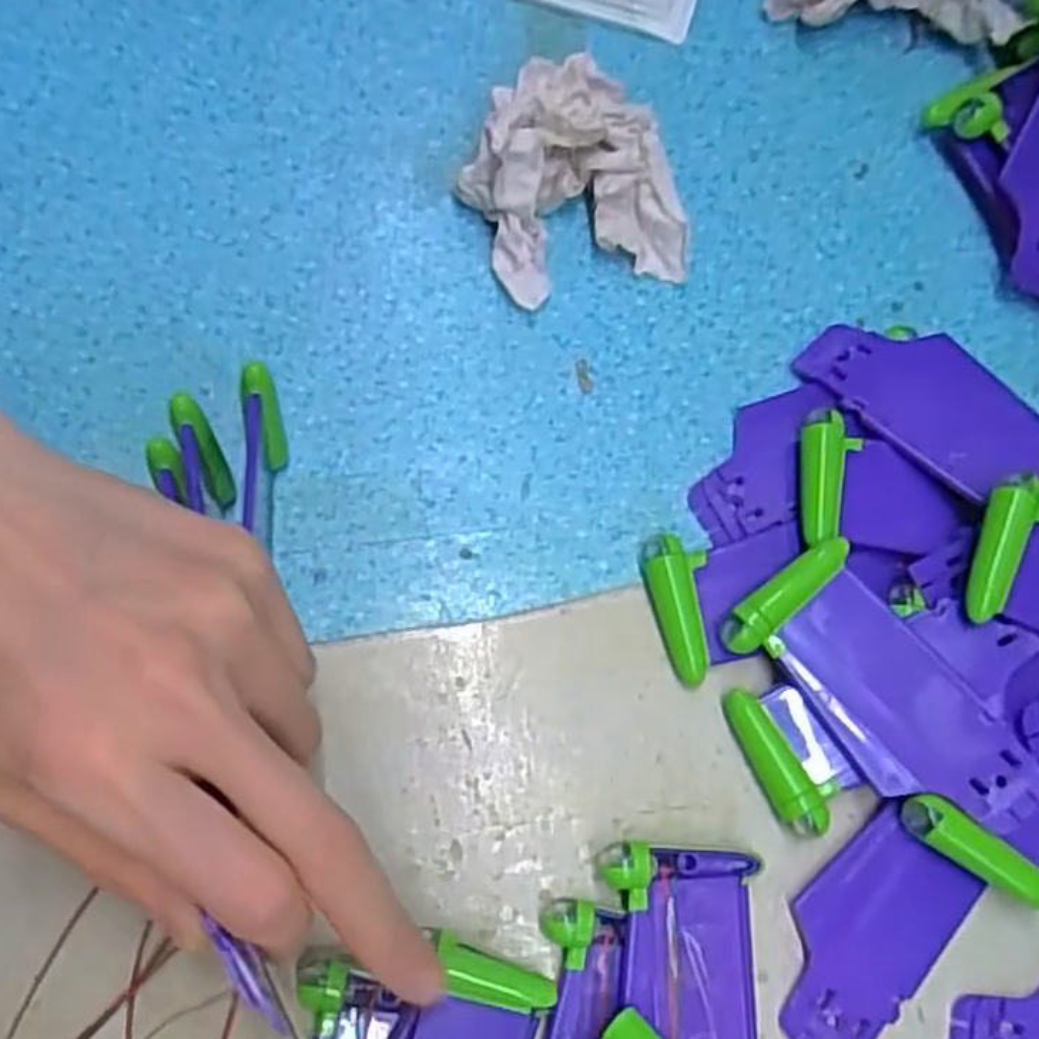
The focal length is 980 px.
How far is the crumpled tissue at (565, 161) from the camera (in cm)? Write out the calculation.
Edges: (534, 59), (534, 311)
True size ≈ 8.0 cm
Size in pixels = 311 - 59 = 252 px
Distance from the camera = focal length * true size / size in pixels = 980 * 8.0 / 252 = 31.1 cm
